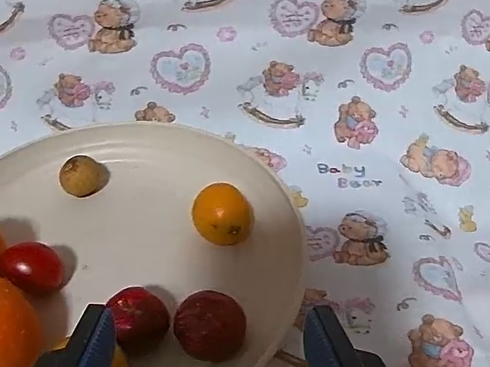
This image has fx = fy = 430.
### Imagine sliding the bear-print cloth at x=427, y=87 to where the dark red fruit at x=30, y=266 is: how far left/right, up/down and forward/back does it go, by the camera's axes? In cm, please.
22.1 cm left / 10.4 cm down / 7.7 cm back

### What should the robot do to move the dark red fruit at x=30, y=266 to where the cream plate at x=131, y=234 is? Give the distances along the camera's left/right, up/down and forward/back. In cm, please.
3.8 cm right / 1.2 cm up / 4.1 cm forward

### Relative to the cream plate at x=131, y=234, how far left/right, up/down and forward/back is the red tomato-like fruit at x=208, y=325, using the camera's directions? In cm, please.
3.9 cm right / 2.8 cm down / 6.4 cm back

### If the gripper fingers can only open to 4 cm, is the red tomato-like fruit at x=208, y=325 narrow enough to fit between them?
yes

